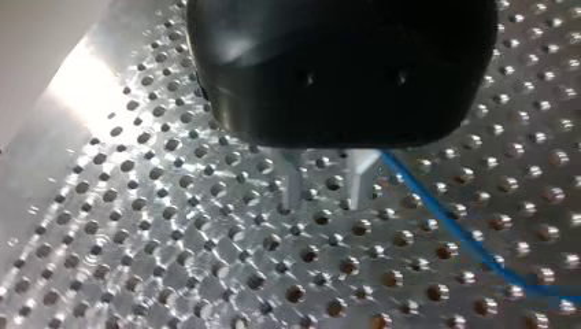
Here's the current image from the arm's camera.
- Is the surface at (113, 181) more remote from the camera than the surface at (170, 299)?
- yes
- Range to the worktop at (170, 240), in inches?
- 8.5 in
- The surface at (213, 236) to the worktop at (170, 240), how far, in inches?
- 0.9 in
- Tell me: the surface at (483, 132) or the surface at (63, 14), which is nearer the camera?
- the surface at (483, 132)
- Depth of the surface at (391, 280) from the viewer, in inches?
- 7.4 in
- Depth to the surface at (402, 273), please. In inches, please.
- 7.5 in
- Camera-to-surface at (213, 236) range, in inches?
- 8.4 in
